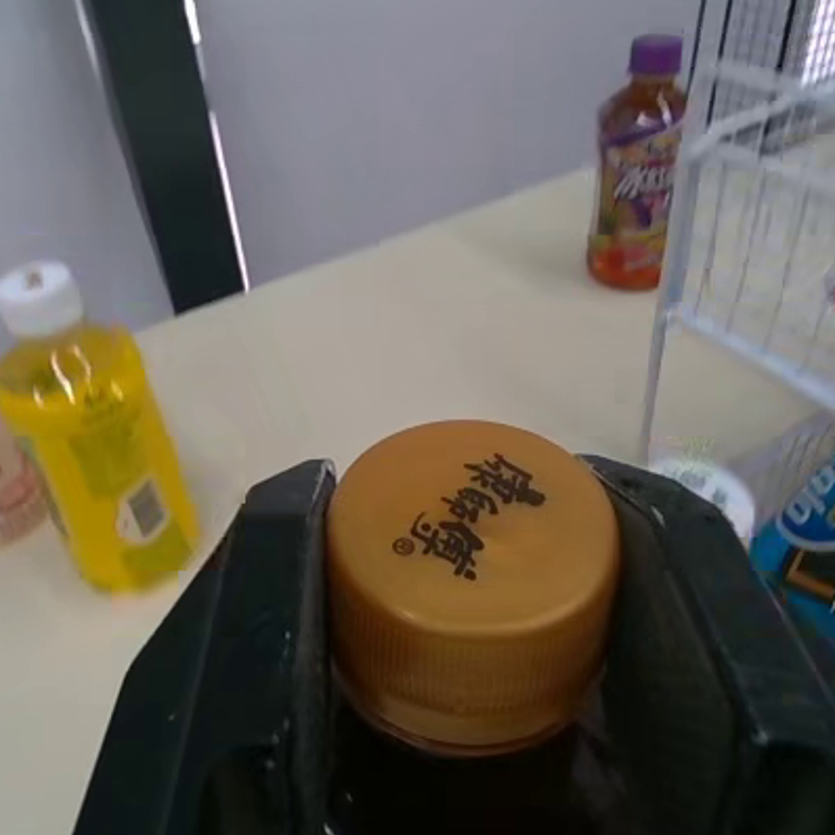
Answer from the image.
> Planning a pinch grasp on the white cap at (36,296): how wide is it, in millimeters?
29 mm
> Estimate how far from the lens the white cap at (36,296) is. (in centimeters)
30.8 cm
